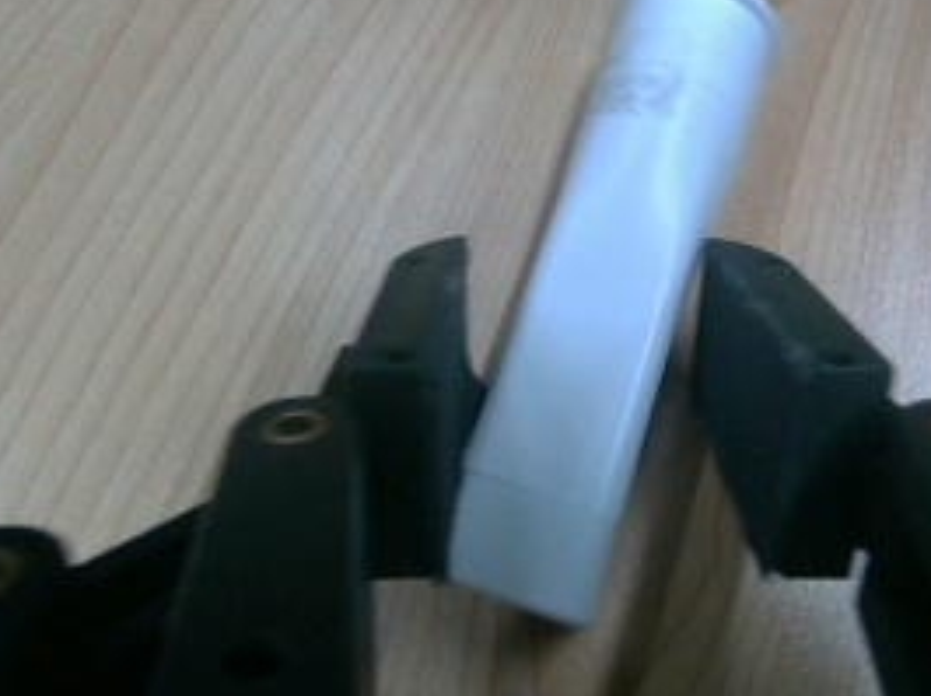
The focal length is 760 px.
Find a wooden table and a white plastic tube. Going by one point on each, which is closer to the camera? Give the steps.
Wooden table: at (120, 85), depth ≈ 14.9 cm
White plastic tube: at (628, 264), depth ≈ 9.2 cm
Compare the depths: 9.2 < 14.9
Closer to the camera: white plastic tube
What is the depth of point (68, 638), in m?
0.059
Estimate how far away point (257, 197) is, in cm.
13.3
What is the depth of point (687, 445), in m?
0.107
